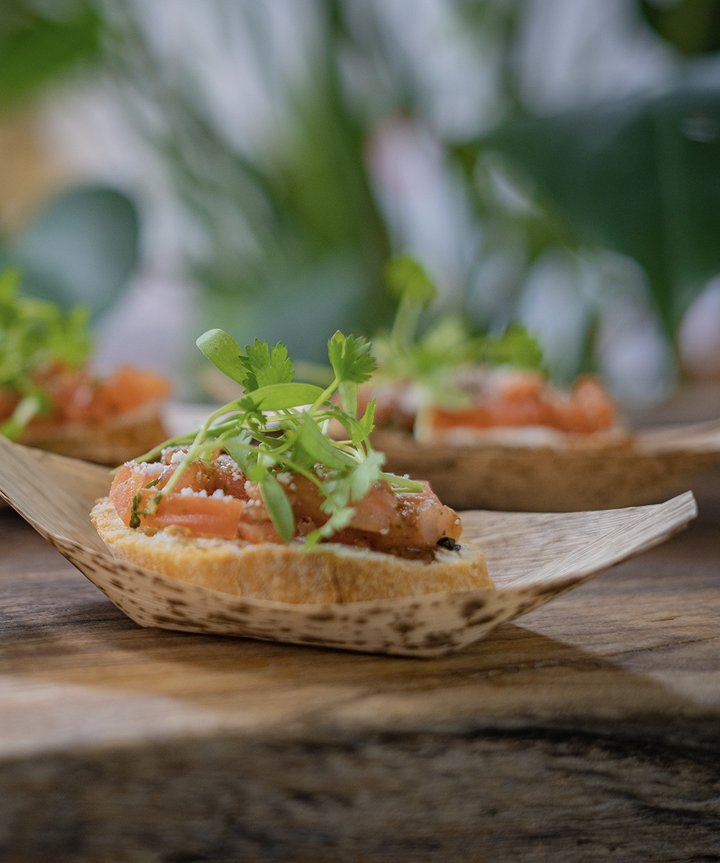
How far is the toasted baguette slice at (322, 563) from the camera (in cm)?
29.9
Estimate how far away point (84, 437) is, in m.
0.405
